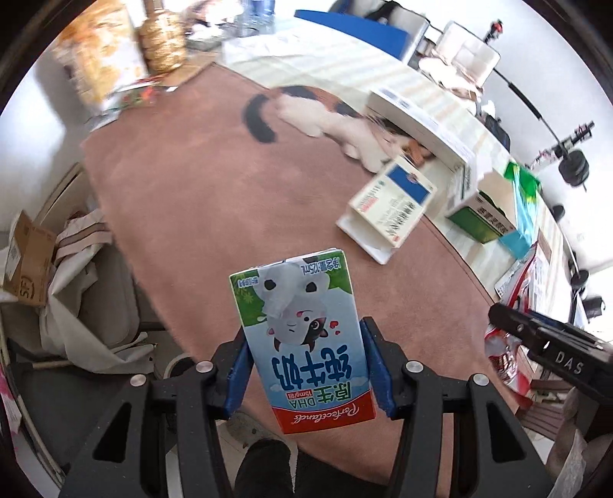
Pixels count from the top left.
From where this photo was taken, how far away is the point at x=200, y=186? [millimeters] It's 269 millimeters away.
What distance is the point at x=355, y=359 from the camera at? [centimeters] Close to 9.0 centimeters.
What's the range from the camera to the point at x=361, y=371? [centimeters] That's 9.0 centimeters.
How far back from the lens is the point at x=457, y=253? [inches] The camera is 11.5 inches from the point at x=457, y=253.
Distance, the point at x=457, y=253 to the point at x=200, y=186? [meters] I get 0.363 meters.
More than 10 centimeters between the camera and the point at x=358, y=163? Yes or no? yes
